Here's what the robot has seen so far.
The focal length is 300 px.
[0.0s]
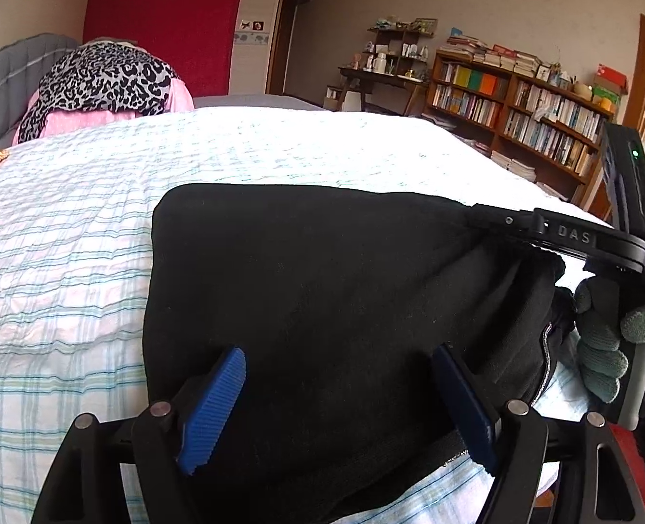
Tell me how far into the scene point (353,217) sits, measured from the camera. 18.4 centimetres
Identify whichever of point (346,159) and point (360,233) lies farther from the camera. point (346,159)
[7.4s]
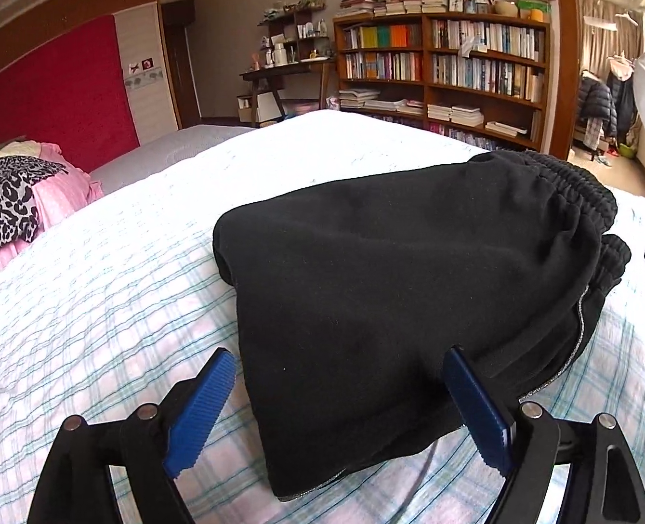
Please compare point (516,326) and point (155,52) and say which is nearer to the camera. point (516,326)
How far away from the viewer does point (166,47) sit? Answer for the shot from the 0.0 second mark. 219.7 centimetres
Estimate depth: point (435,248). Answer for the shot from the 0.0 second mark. 17.2 centimetres
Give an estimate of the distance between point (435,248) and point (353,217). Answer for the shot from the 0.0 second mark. 5.4 centimetres
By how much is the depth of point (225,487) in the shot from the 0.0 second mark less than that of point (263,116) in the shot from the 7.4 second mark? 288.0 centimetres
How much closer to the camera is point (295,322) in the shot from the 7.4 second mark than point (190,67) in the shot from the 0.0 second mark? 233.3 centimetres
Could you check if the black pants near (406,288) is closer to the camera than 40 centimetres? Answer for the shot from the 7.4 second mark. yes
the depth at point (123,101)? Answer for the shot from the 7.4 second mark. 221.4 centimetres
